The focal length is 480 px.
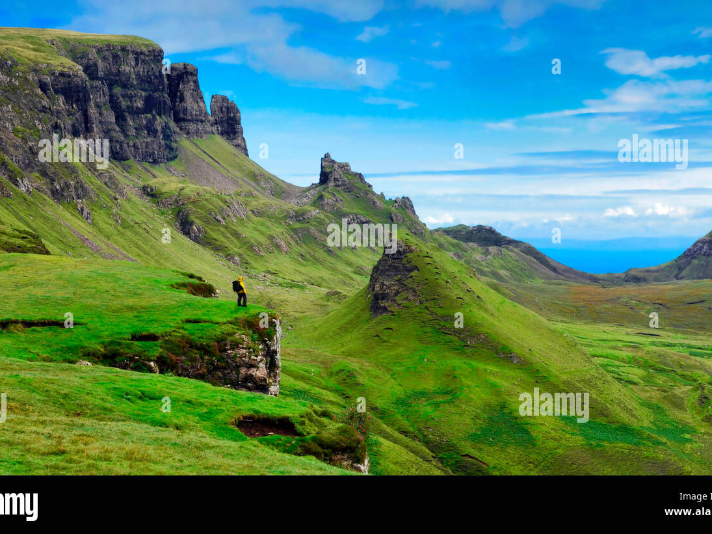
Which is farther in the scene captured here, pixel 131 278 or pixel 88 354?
pixel 131 278

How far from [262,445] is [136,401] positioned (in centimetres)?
1076

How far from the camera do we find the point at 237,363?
191 ft

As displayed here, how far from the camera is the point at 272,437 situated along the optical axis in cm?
4072

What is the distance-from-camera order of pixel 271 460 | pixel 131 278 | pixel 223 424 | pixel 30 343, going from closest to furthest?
1. pixel 271 460
2. pixel 223 424
3. pixel 30 343
4. pixel 131 278

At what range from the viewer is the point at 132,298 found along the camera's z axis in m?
65.2

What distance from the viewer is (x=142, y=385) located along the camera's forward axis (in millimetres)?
41776

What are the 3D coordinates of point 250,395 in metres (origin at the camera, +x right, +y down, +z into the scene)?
(-11.19, 13.59, 50.53)

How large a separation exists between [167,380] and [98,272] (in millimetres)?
38742

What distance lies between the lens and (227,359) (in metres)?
57.6

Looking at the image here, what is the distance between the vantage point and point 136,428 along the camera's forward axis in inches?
1281

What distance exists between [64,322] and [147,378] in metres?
16.5

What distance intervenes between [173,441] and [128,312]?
34.5 meters

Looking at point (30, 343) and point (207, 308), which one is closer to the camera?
point (30, 343)

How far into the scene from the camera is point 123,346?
51610 millimetres

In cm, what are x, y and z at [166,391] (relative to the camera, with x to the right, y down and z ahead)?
(-1667, 1090, 4210)

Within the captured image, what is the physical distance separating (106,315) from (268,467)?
38.6 m

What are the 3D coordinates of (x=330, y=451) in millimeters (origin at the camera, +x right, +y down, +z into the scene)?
(-2334, 16980, 43911)

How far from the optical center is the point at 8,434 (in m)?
27.1

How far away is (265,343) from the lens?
206 ft

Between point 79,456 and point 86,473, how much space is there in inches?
98.0
